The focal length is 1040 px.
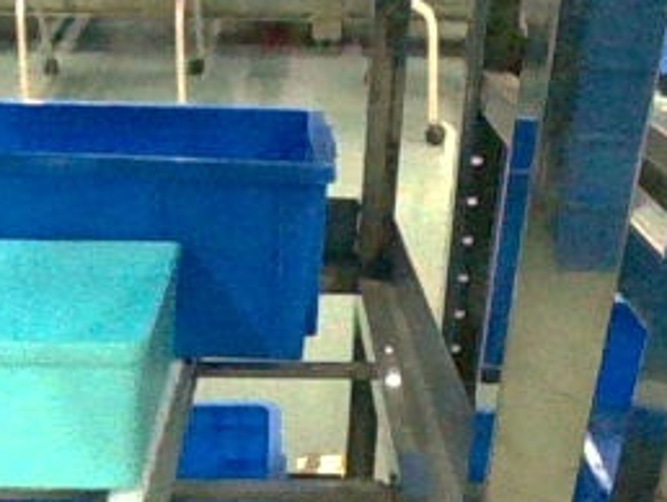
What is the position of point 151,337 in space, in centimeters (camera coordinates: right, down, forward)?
(-11.4, 5.4, 64.4)

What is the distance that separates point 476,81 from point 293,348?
339mm

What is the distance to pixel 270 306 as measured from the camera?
86.4cm

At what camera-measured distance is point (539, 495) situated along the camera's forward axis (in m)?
0.423

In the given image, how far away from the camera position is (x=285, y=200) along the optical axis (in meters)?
0.833

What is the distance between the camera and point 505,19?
0.998 m

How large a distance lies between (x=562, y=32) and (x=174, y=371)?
0.573m

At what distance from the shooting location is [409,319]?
34.85 inches

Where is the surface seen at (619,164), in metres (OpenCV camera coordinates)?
(0.099, -0.030, 0.362)

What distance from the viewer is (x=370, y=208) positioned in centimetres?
114.9

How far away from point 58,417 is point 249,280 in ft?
0.882

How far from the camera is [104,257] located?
81.3 centimetres

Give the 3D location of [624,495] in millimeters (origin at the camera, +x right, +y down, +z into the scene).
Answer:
(136, 115, 483)

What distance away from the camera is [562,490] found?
42.1cm

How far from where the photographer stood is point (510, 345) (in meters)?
0.391
